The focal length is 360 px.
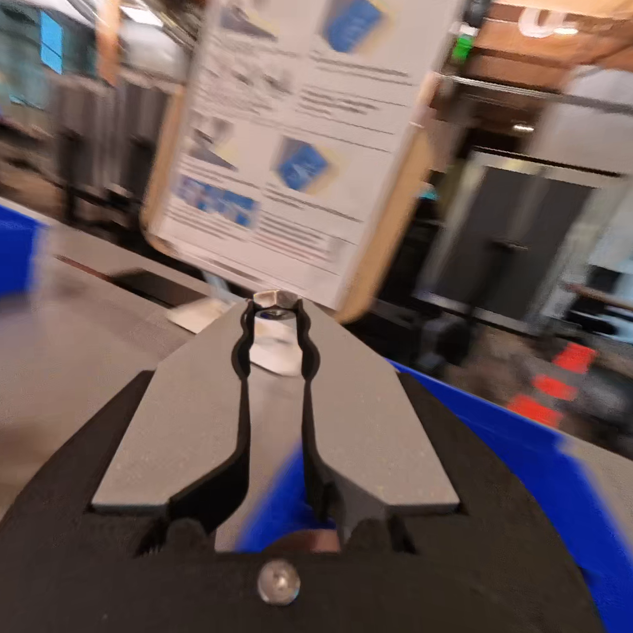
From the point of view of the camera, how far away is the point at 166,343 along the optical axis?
0.481m

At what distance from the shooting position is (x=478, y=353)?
3452mm

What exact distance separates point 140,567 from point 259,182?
45.4cm

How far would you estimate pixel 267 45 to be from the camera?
0.432 meters

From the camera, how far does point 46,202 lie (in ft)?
12.154

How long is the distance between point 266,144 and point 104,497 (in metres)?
0.456

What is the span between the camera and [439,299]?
0.814 metres

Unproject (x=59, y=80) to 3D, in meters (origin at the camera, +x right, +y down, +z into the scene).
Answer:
(-0.751, -0.686, 0.995)

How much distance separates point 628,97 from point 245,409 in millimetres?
6956

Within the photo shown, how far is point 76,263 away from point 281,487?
643 millimetres

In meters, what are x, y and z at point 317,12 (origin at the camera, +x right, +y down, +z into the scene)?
(-0.003, -0.334, 0.415)

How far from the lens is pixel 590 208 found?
0.713 meters

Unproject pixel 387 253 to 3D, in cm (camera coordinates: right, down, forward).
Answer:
(7.6, -7.1, 42.0)

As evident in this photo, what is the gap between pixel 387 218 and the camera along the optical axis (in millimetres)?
416

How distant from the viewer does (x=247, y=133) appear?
0.449 m

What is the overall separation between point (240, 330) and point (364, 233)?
33.7 cm

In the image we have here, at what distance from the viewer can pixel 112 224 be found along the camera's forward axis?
276.8 centimetres
